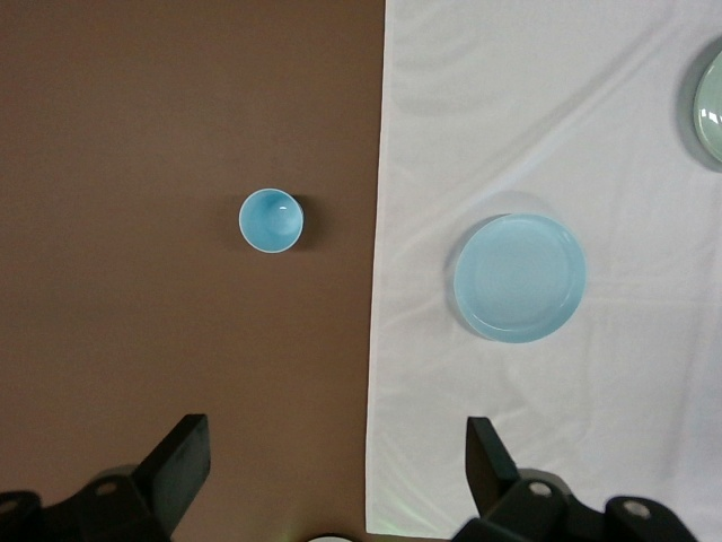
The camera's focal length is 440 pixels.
### Suppose the blue cup and the blue plate @ (520, 277) traded containers that were each made to measure. Which would end up not fitting, the blue cup or the blue plate @ (520, 277)?
[A] the blue cup
[B] the blue plate
B

### Would someone be mistaken to describe the blue cup as smaller than the blue plate @ (520, 277)?
[A] yes
[B] no
B

### Want the blue plate @ (520, 277) closer to the image centre? Push it from which side, left or right?
[A] left
[B] right
B

